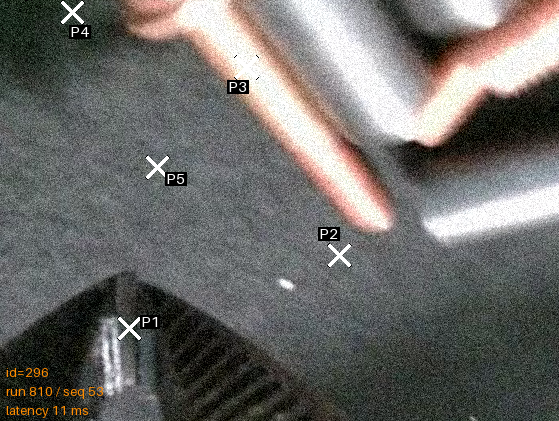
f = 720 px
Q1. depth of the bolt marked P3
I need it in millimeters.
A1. 138

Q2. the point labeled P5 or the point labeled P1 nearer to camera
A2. point labeled P1

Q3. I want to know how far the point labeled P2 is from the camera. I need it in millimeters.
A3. 192

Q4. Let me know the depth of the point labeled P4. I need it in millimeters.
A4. 140

